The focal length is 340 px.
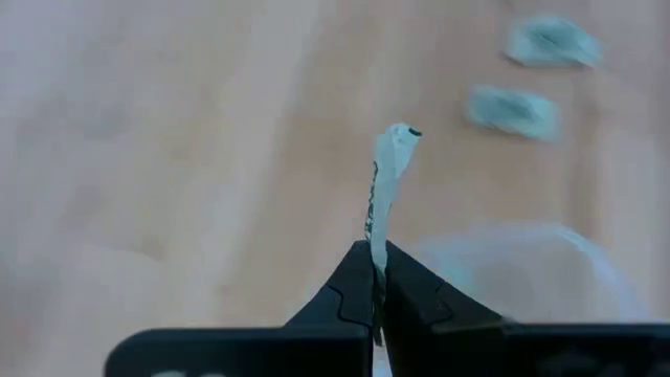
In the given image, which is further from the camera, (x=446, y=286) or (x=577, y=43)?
(x=577, y=43)

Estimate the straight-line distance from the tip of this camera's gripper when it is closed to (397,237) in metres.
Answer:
0.094

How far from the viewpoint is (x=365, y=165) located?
0.216 metres

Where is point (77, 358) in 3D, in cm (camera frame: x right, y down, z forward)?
(-14.6, 9.3, 18.9)

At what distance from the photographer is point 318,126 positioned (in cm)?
22.7

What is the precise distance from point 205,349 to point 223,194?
0.190 meters

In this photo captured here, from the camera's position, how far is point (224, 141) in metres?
0.227

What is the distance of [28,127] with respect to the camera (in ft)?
0.789

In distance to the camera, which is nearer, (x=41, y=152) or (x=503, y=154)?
(x=503, y=154)

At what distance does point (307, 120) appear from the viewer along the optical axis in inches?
9.00

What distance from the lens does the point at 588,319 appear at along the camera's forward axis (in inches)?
7.07

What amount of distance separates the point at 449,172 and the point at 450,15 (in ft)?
0.416

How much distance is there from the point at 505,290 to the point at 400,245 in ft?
0.203

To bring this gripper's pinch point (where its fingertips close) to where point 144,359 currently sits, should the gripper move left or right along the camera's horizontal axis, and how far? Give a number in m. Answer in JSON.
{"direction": "left", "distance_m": 0.031}

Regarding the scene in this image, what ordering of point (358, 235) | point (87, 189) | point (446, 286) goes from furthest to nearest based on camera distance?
point (87, 189)
point (358, 235)
point (446, 286)

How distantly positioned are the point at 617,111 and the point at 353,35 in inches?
7.26

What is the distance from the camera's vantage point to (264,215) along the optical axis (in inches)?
8.23

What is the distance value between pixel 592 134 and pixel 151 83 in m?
0.304

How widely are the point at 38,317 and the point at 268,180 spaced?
15.6 cm

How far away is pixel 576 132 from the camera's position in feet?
0.704

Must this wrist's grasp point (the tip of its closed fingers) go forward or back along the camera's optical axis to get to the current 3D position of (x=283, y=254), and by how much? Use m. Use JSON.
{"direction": "forward", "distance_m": 0.091}

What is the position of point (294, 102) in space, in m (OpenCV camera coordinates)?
(-0.030, -0.062, 0.234)

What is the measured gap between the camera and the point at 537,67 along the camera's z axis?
23.2cm

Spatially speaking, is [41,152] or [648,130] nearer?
[648,130]

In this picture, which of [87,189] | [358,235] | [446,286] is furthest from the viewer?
[87,189]

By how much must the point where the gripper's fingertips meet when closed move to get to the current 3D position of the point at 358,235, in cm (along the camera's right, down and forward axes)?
(0.2, 0.6, 9.2)

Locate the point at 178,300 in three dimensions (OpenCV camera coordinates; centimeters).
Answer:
(-9.3, 6.2, 19.6)
